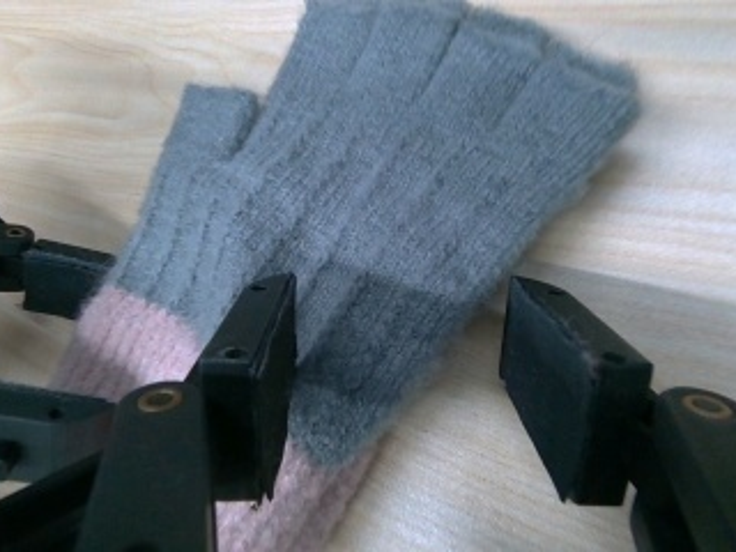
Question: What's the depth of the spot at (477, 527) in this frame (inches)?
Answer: 4 inches

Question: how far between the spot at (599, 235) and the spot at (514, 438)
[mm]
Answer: 49 millimeters

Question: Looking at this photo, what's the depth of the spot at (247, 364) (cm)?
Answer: 7 centimeters

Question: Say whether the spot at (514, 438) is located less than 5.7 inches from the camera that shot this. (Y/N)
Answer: Y

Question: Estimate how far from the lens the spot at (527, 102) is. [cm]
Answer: 12 centimeters

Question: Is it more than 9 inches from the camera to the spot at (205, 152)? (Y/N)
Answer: N

